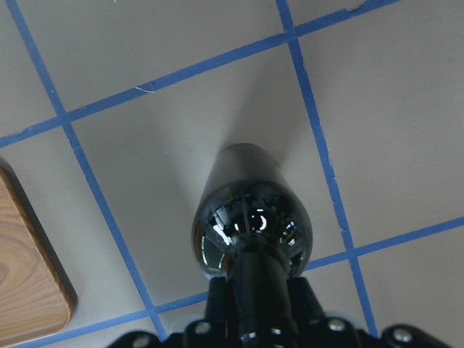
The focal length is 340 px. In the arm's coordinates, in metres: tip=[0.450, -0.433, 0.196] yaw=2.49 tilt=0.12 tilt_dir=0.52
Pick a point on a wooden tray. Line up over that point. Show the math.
Wooden tray: pixel (38, 295)
Spot straight below the gripper: (254, 191)
Offset right in the picture: about -0.255 m
Offset up in the picture: about -0.127 m
Picture right, in the arm's axes = (cos(yaw), sin(yaw)) = (cos(2.49), sin(2.49)) = (-0.795, 0.606)
Picture up, in the arm's axes = (-sin(yaw), cos(yaw)) = (-0.606, -0.795)
Move = offset right * picture right + offset up * picture up = -0.255 * (-0.795, 0.606) + (-0.127) * (-0.606, -0.795) = (0.280, -0.054) m
Goal = tip + move = (0.450, -0.433) + (0.280, -0.054) = (0.730, -0.487) m
Distance to move = sqrt(0.280^2 + (-0.054)^2) = 0.285 m
Lined up already (within 0.02 m)? 0.285 >= 0.02, so no
